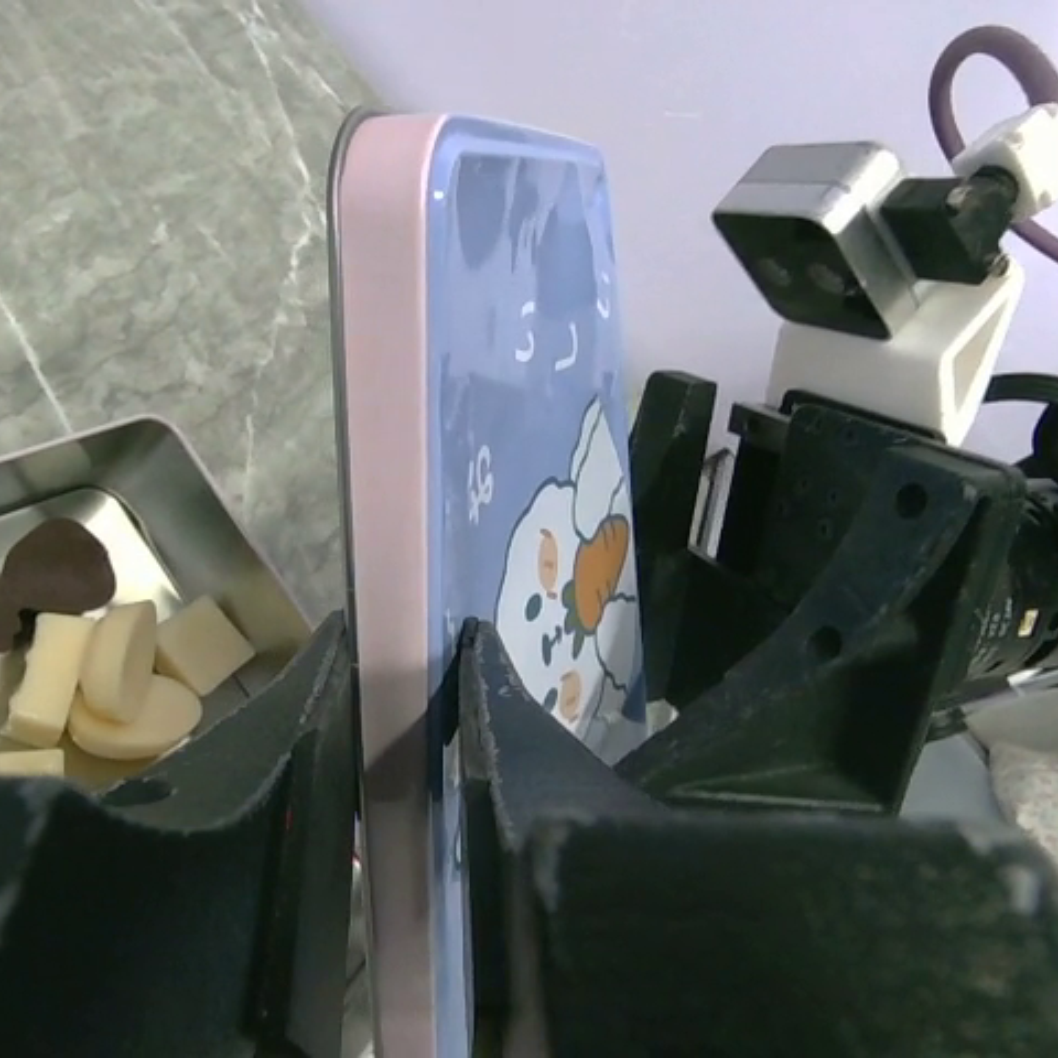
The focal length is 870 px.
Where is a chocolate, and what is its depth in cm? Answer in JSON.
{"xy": [58, 571], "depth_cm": 25.9}
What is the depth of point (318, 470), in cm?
39.2
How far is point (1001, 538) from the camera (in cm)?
16.6
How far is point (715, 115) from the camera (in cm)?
61.3
